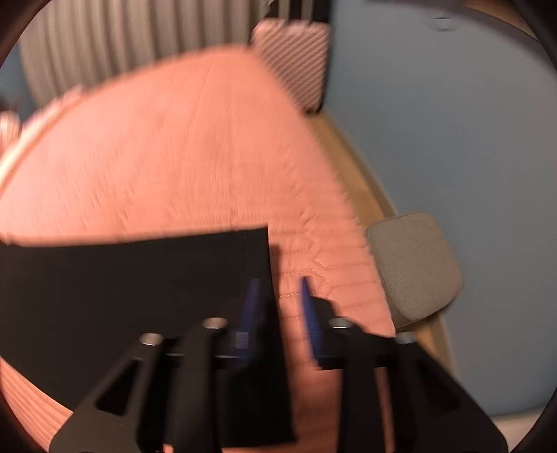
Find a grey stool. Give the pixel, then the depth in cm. column 414, row 268, 46.6 cm
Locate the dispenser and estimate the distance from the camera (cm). Not found.
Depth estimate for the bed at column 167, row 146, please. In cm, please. 30.6 cm.
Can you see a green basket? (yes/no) No.
